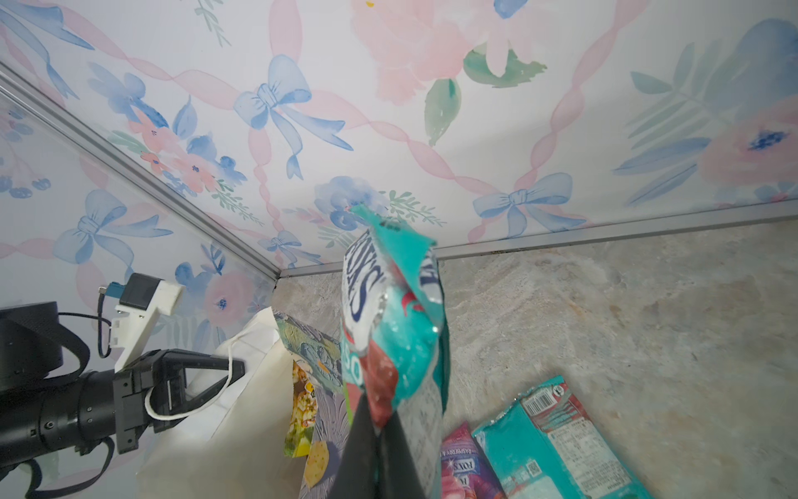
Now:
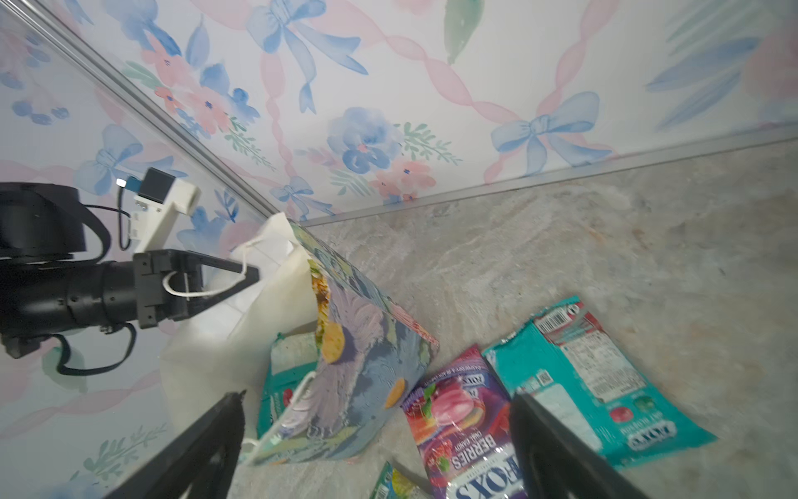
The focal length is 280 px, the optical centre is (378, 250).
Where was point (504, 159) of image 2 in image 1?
[486, 223]
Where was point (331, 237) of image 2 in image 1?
[319, 289]
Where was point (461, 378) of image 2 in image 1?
[452, 463]
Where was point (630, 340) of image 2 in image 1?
[614, 425]
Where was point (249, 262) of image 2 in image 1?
[235, 356]
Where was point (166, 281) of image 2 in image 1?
[148, 399]
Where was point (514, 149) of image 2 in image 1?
[495, 216]
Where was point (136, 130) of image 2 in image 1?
[120, 193]
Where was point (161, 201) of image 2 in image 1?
[144, 307]
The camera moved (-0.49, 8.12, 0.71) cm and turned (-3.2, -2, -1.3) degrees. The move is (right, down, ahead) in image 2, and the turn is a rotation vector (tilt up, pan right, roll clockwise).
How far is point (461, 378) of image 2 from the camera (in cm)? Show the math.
Match in image 1: (452, 463)
Lens distortion: small, but non-square pixels can throw off triangulation
Estimated depth ≈ 35.8 cm
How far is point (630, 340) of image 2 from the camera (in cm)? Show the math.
Match in image 1: (614, 425)
Lens distortion: small, but non-square pixels can throw off triangulation
Estimated depth ≈ 31.0 cm
